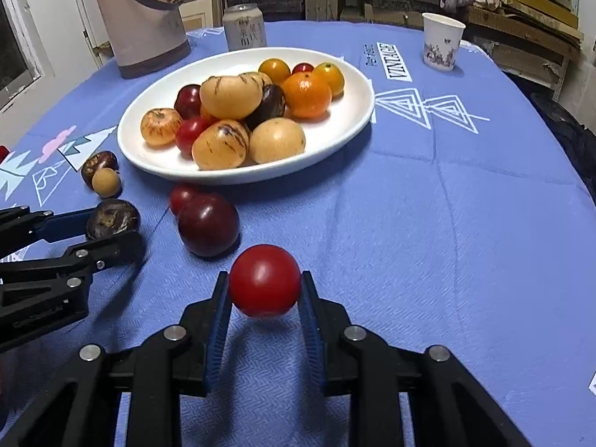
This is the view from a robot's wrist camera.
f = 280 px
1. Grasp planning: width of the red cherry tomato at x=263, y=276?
2.8 cm wide.
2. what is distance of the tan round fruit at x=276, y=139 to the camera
Approximately 19.7 cm.
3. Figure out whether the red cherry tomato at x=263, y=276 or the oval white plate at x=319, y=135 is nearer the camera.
The red cherry tomato is nearer.
